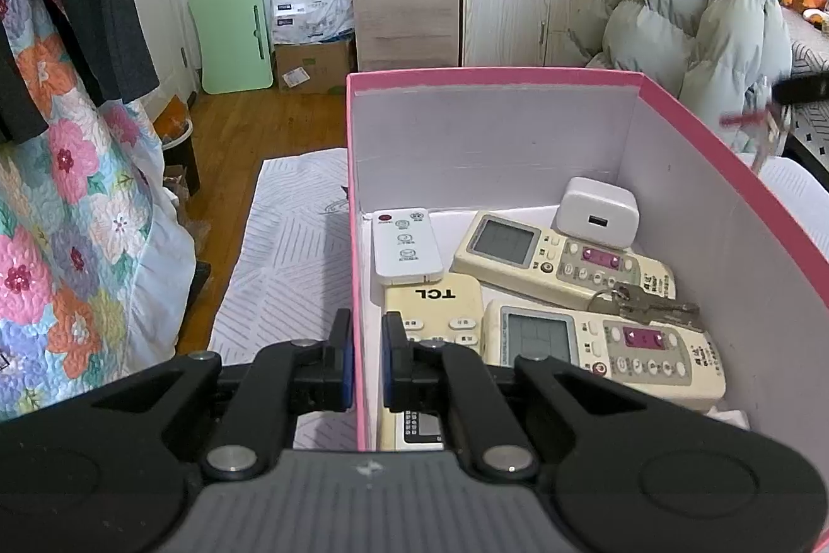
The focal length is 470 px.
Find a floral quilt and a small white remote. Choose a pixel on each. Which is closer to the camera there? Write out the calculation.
Floral quilt: at (14, 214), depth ≈ 55.5 cm
Small white remote: at (406, 244), depth ≈ 28.6 cm
Comparison: 28.6 < 55.5
Closer: small white remote
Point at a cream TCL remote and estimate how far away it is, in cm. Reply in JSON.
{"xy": [437, 309], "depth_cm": 24.3}
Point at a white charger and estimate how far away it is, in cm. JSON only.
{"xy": [599, 212], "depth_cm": 26.8}
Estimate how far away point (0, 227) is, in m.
0.520
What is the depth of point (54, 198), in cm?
75.3
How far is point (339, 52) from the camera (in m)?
2.019
